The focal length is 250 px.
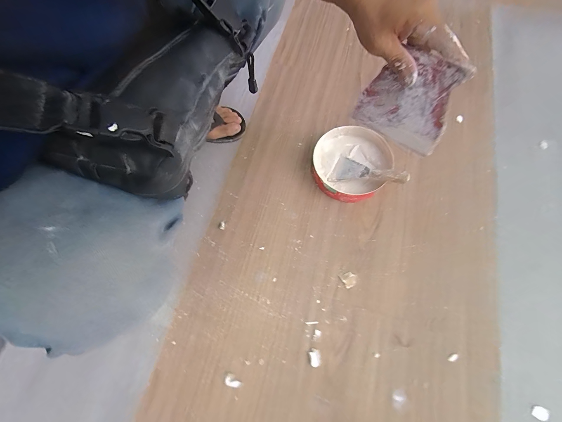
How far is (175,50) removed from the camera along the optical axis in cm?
24.0

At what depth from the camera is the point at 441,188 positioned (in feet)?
1.943

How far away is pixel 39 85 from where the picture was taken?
0.161m

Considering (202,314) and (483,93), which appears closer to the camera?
(202,314)

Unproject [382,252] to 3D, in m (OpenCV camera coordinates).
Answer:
(0.216, 0.087, 0.537)

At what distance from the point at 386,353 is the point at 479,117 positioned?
625 millimetres

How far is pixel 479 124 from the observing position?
64.8 cm

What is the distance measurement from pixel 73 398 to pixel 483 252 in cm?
85.5

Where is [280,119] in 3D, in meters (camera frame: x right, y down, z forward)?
(-0.001, -0.242, 0.668)

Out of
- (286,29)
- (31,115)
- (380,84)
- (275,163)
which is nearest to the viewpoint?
(31,115)

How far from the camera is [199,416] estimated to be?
0.448m

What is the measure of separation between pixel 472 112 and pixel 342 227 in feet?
1.565

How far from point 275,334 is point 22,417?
1.541 ft

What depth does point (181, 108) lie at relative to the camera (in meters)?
0.223

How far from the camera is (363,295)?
1.677ft

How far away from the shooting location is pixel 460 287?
0.511 metres

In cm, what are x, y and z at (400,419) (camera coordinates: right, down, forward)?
(20.6, 36.0, 43.6)

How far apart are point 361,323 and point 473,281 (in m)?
0.249

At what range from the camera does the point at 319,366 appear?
1.529ft

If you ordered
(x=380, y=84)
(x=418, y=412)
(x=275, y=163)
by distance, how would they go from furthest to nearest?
(x=275, y=163)
(x=418, y=412)
(x=380, y=84)

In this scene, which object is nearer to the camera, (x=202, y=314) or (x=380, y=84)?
(x=380, y=84)

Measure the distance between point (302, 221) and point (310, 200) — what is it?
0.055 metres

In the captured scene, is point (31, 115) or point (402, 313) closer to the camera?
point (31, 115)
